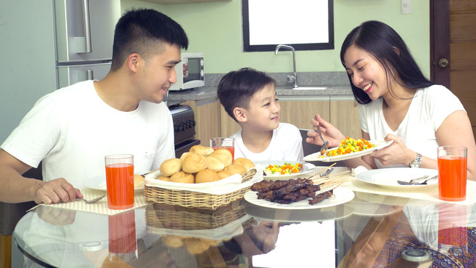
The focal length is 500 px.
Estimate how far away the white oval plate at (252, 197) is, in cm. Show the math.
Opposite edges: (245, 200), (355, 196)
Physical size ≈ 27.0 cm
Size in the image = √((355 − 245)² + (200 − 196)²) = 110 px
Distance from the camera = focal length × physical size ÷ size in the image = 500 × 27.0 ÷ 110 = 122.7 cm
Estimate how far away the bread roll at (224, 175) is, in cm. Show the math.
Opposite edges: (218, 179), (231, 173)
Physical size ≈ 3.6 cm
Size in the image = √((231 − 218)² + (179 − 173)²) = 14 px
Distance from the camera = focal length × physical size ÷ size in the image = 500 × 3.6 ÷ 14 = 128.6 cm
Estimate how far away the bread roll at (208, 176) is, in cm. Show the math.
Opposite edges: (195, 178), (218, 176)
Physical size ≈ 5.9 cm
Size in the image = √((218 − 195)² + (178 − 176)²) = 23 px
Distance from the camera = focal length × physical size ÷ size in the image = 500 × 5.9 ÷ 23 = 128.3 cm
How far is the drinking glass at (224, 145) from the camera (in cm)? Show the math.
Opposite edges: (210, 147), (234, 147)
Physical size ≈ 7.8 cm
Size in the image = 234 − 210 = 24 px
Distance from the camera = focal length × physical size ÷ size in the image = 500 × 7.8 ÷ 24 = 162.5 cm
